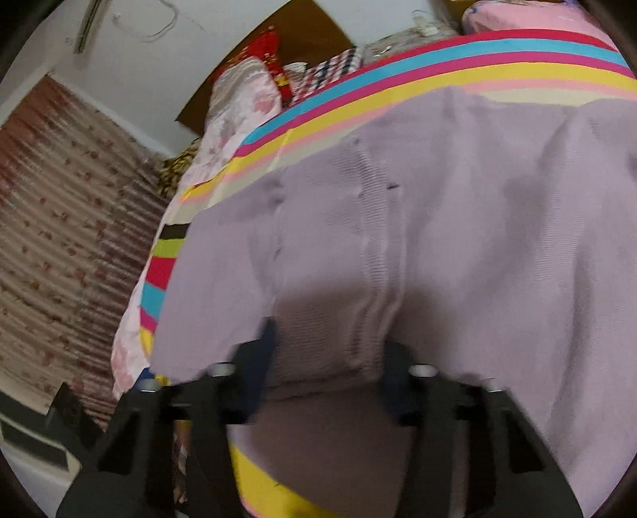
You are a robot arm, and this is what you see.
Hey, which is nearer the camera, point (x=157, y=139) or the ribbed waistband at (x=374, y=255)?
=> I'd say the ribbed waistband at (x=374, y=255).
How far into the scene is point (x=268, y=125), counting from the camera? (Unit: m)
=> Its depth is about 0.417 m.
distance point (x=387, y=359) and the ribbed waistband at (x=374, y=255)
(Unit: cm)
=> ~4.8 cm
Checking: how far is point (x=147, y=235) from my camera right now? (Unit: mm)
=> Somewhere near 1724 mm.
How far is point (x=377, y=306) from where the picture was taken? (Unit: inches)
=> I'd estimate 4.2 in.
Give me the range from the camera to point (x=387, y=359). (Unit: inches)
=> The depth is 3.3 in.
